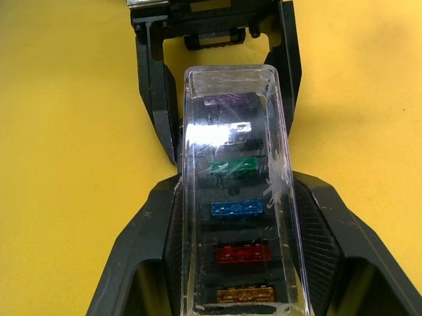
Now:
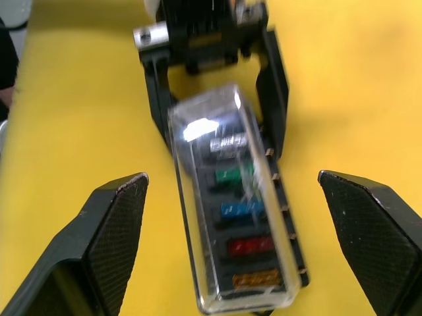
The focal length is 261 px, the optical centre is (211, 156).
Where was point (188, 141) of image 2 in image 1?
moved
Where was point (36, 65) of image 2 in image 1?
[7, 19]
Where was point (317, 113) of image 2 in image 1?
[326, 107]
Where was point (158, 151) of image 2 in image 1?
[144, 134]
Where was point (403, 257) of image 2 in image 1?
on the gripper
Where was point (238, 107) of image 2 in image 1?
moved
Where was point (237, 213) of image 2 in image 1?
[229, 213]
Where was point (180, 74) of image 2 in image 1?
[176, 46]
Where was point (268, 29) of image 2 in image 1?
[284, 3]
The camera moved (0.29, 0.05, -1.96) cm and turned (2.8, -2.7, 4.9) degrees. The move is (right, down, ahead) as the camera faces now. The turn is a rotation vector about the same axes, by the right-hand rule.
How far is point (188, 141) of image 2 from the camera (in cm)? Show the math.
Match in image 1: it moved, so can't triangulate
Depth by eye ≈ 13.3 cm
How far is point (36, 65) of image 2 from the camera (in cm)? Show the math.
Match in image 1: (7, 19)
Lens distortion: small
Without the rotation = (7, 19) rotated by (-2.8, 2.7, -4.9) degrees = (21, 55)
Shift in x = 21 - 36 = -15 px
Pixels from centre = 21 - 211 = -190 px
Depth = (focal length * move right - pixels from centre * move ahead) / shift = (261 * 0.29 - (-190) * (-1.96)) / (-15) = (75.69 - 372.4) / (-15) = -296.71 / (-15) = 19.8 cm
